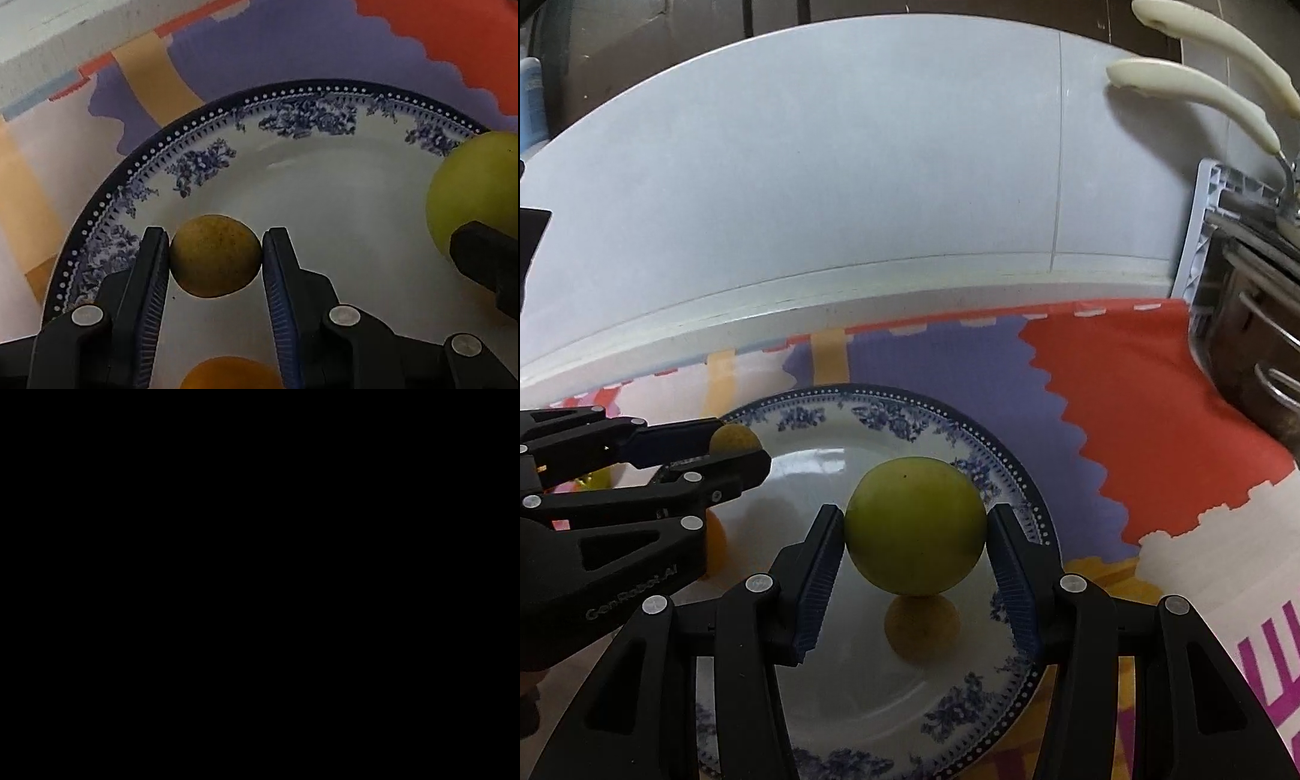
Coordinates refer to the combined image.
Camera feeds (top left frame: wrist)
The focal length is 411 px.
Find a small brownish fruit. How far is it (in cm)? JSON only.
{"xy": [216, 255], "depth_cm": 10.8}
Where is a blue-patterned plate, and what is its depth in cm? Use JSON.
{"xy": [212, 149], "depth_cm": 16.9}
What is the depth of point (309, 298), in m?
0.08
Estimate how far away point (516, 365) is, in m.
0.11
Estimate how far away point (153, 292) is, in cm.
8.9
